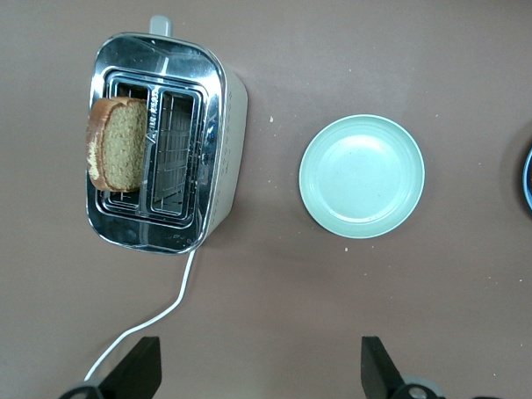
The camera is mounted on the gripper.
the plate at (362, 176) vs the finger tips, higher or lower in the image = higher
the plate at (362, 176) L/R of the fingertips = right
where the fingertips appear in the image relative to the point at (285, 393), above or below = above
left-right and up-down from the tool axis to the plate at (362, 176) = 13.8 cm to the right, then 9.0 cm up
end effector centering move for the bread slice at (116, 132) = 16.8 cm to the left, then 13.2 cm up
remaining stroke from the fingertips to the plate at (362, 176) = 40.4 cm
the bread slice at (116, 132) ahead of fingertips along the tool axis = 20.6 cm
